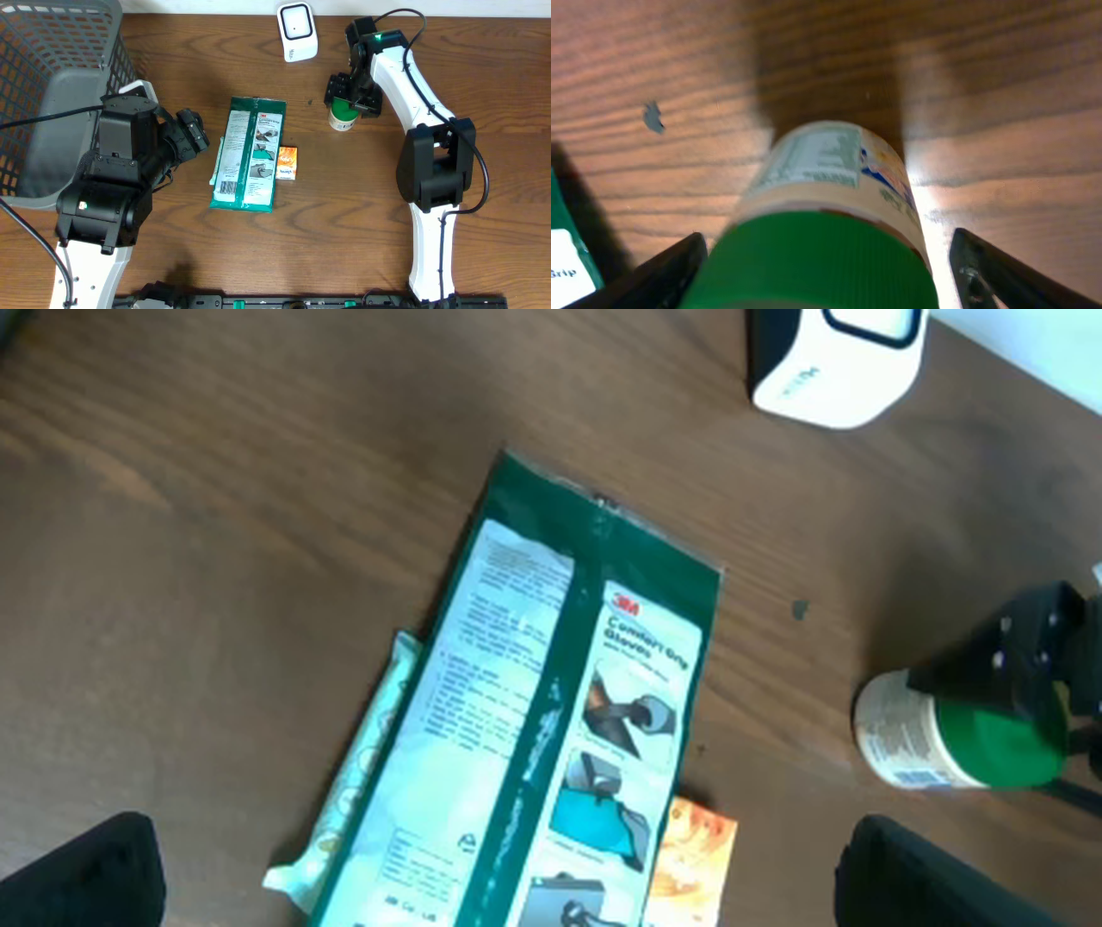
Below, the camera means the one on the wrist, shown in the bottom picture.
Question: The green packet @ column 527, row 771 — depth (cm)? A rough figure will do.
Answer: 36

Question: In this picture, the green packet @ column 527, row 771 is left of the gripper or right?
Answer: right

